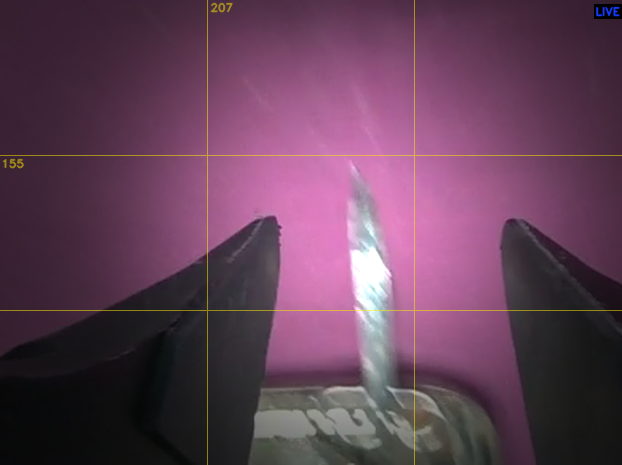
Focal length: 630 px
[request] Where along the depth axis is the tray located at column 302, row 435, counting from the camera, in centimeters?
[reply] 31.6 cm
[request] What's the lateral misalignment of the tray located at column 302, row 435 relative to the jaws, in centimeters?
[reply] 4.5 cm left
